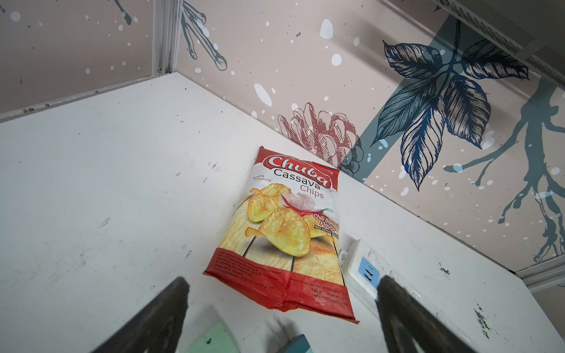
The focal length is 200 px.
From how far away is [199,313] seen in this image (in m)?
0.21

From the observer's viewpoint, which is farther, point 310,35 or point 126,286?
point 310,35

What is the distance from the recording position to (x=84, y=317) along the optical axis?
17.6cm

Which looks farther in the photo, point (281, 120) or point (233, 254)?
point (281, 120)

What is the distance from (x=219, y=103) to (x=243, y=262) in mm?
393

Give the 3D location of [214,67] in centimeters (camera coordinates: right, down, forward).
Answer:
(-18.1, -27.2, 52.2)

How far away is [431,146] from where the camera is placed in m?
0.51

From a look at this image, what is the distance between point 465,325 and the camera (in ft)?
1.22

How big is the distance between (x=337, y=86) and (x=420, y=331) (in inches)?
19.51

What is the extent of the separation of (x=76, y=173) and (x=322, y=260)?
1.073ft

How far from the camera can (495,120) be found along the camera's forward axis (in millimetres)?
444

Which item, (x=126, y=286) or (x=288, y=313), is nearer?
(x=126, y=286)

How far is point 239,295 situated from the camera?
0.24 meters

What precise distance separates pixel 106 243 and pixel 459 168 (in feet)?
2.36

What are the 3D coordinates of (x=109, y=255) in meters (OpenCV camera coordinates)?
(-0.184, 0.079, 0.211)

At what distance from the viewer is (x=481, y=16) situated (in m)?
0.26

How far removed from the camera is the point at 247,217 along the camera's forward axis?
0.27m
